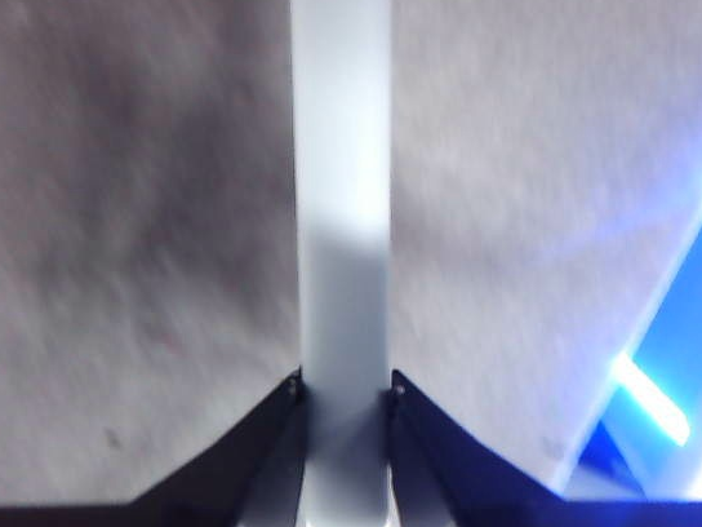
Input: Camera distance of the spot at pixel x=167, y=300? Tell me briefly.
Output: Somewhere near 21.0 cm.
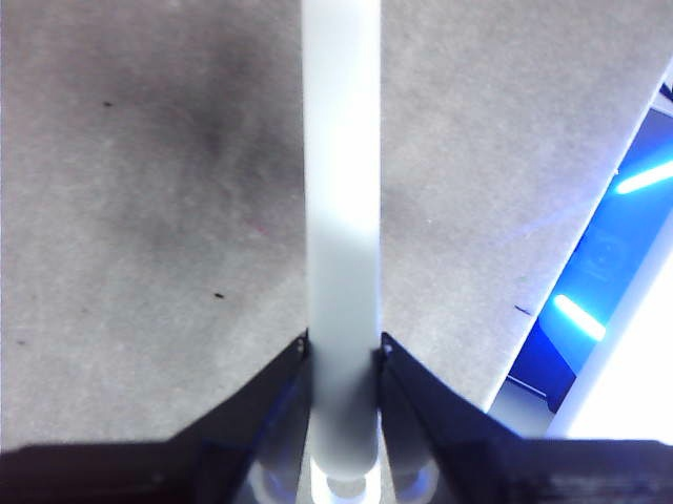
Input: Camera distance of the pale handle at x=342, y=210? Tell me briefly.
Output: Somewhere near 10.8 cm.
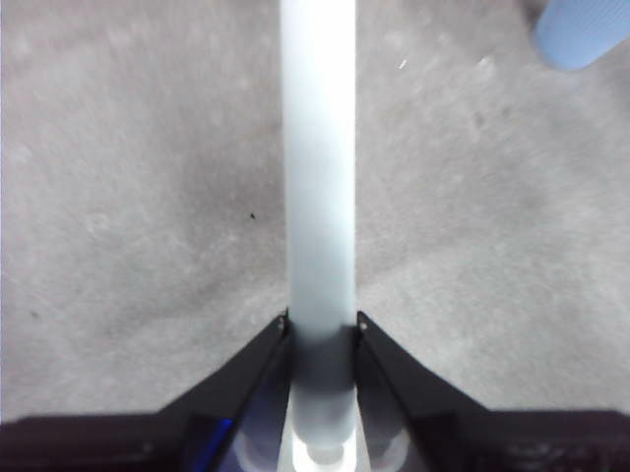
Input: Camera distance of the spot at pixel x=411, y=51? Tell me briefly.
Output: Somewhere near 36.8 cm.
